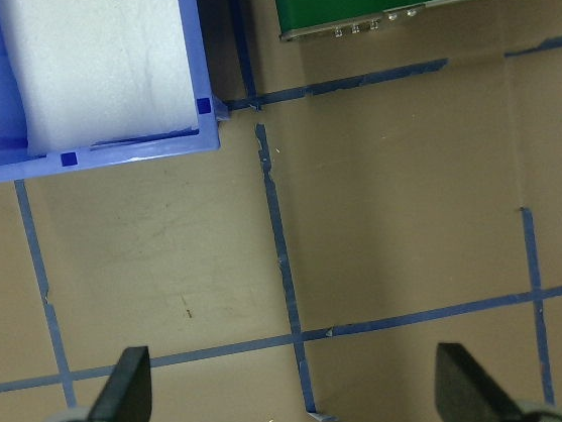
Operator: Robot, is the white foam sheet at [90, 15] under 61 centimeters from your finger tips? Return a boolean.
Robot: True
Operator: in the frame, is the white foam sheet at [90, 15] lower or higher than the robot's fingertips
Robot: Higher
